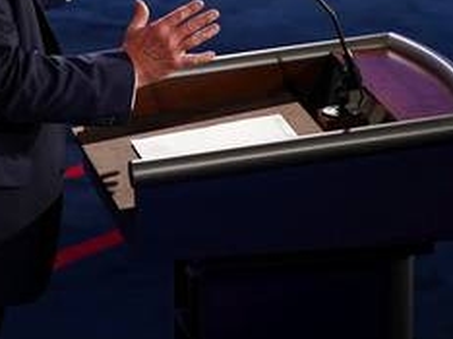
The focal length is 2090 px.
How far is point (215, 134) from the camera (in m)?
3.48
